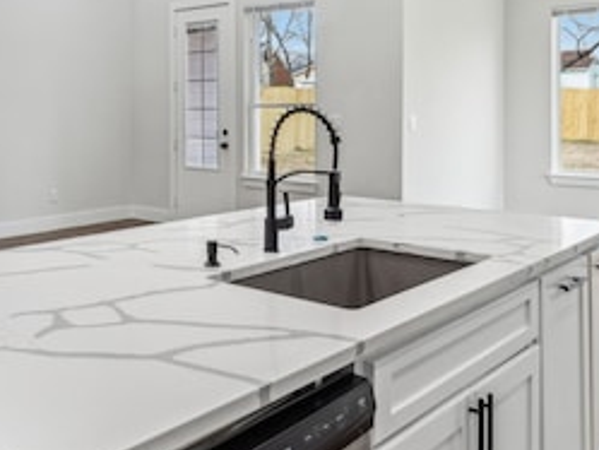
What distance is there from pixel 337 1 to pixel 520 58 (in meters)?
2.28

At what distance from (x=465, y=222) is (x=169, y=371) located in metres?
1.70

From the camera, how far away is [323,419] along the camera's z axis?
1220mm

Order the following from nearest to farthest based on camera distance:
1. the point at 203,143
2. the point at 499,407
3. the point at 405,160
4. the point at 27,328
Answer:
the point at 27,328 < the point at 499,407 < the point at 405,160 < the point at 203,143

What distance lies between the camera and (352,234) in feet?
7.82

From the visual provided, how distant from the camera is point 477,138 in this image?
698 centimetres

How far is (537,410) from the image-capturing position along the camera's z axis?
82.6 inches

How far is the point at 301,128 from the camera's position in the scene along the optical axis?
6.56 m

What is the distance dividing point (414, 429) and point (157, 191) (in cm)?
609

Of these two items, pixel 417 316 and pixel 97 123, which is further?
pixel 97 123

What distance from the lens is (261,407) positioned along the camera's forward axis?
1.11m

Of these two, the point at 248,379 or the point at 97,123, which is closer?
the point at 248,379

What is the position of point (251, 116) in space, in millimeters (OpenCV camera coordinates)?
(-455, -1004, 6638)

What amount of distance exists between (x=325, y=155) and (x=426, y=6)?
1.48 metres

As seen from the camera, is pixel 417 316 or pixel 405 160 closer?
pixel 417 316

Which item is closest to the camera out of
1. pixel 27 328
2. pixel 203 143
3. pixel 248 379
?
pixel 248 379

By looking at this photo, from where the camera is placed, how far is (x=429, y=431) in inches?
62.1

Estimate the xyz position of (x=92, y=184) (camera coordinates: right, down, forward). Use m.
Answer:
(-2.08, -0.41, 7.11)

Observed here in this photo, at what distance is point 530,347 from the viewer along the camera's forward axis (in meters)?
2.04

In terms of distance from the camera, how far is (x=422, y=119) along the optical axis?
19.9 ft

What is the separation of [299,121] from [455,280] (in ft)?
16.1

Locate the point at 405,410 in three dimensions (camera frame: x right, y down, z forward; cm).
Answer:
(19, 34, 150)

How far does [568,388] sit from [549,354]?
0.76ft
